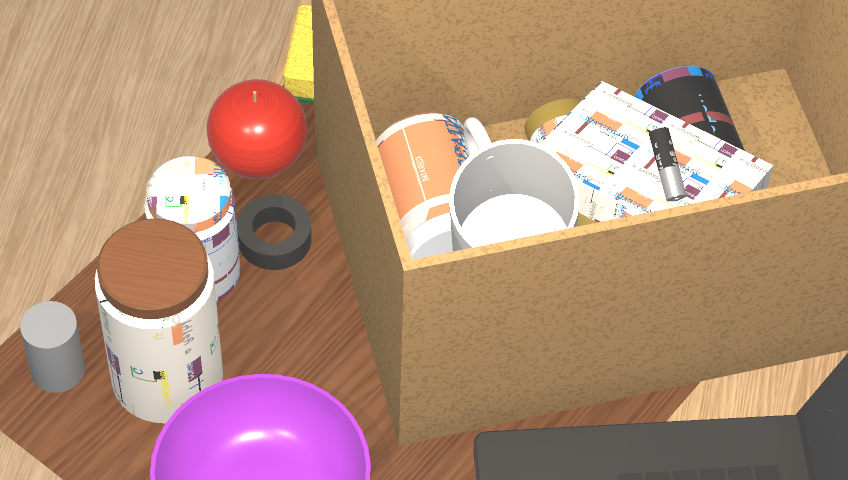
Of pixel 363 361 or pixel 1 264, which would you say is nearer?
pixel 363 361

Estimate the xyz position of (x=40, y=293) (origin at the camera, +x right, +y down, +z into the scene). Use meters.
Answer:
(-0.427, 0.060, 2.564)

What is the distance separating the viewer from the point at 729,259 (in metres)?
1.507

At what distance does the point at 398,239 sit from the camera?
1.433 m

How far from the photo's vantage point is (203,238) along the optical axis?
5.210 ft

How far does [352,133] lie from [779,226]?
0.286m

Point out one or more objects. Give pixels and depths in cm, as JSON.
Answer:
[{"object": "jar", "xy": [158, 316], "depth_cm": 149.3}, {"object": "battery", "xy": [667, 164], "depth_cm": 158.0}]

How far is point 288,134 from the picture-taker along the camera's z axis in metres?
1.684

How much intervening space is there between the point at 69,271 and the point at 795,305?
1195mm

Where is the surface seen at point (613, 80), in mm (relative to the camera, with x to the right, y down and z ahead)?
(144, -121, 1750)

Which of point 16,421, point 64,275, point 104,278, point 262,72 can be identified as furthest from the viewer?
point 262,72

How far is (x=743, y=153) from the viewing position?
1633 mm

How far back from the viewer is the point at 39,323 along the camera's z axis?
1581 mm

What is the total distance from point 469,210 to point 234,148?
0.189 metres

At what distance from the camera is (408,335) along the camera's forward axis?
1484 millimetres

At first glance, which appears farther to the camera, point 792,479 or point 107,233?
point 107,233

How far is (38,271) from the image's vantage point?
101.58 inches

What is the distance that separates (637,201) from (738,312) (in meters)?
0.103
